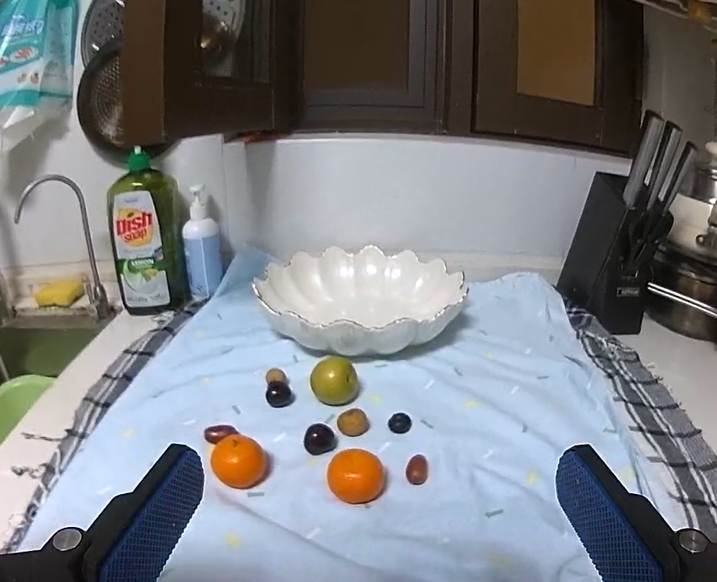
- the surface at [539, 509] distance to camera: 11 inches
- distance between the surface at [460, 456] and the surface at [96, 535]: 13 inches
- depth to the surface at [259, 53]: 22 inches
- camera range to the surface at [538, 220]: 28 inches
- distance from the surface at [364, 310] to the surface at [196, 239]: 11 inches
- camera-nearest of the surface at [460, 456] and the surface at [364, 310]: the surface at [460, 456]
